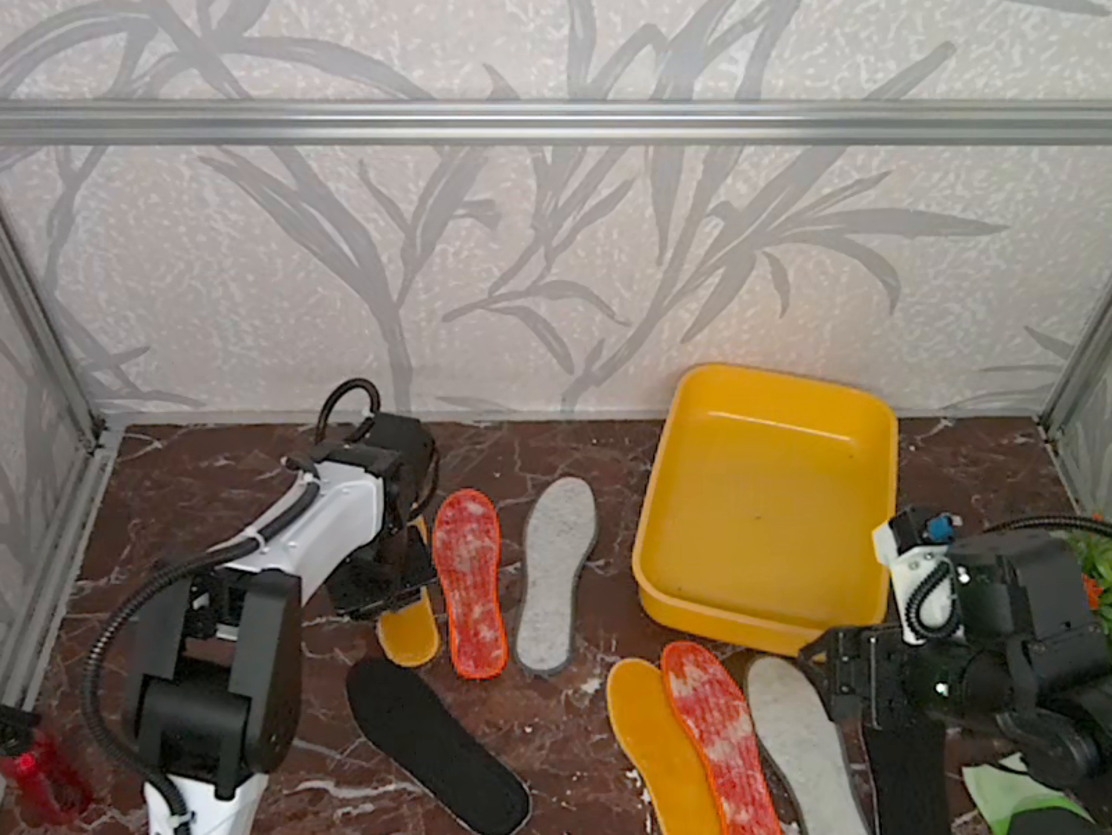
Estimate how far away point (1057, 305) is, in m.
1.15
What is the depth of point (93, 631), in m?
1.04
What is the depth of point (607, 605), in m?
1.06
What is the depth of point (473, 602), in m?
1.05
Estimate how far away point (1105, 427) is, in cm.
119.0
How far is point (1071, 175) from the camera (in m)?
1.03
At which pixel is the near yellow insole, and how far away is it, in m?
(639, 706), 0.984 m
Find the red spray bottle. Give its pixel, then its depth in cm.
(47, 795), 90.4 cm
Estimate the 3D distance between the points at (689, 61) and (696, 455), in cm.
42.9
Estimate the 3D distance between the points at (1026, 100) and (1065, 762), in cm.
70.4
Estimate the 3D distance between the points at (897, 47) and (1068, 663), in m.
0.62
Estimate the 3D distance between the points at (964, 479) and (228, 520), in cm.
84.0
